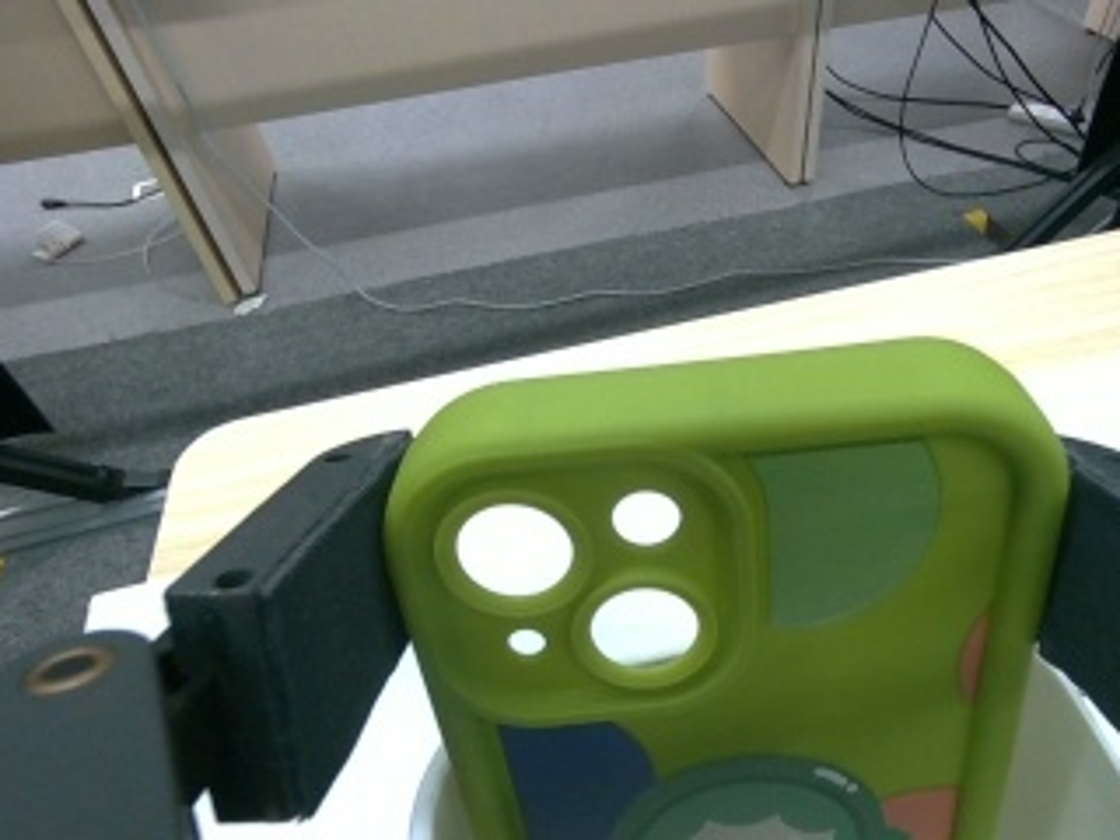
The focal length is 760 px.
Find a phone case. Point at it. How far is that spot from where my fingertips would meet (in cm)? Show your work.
Where the fingertips would meet: pixel (717, 471), depth ~ 11.4 cm
Phone case: pixel (722, 551), depth ~ 7.7 cm
Ahead = object depth - fingertip depth = 7.7 - 11.4 = -3.7 cm
Right of the fingertips ~ -0.3 cm
Down from the fingertips ~ 0.6 cm
Total distance = sqrt(ahead**2 + right**2 + down**2) = sqrt((-3.7)**2 + (-0.3)**2 + 0.6**2) = 3.8 cm
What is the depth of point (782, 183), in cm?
172.6
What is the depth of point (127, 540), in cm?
111.7
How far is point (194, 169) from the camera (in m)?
1.358
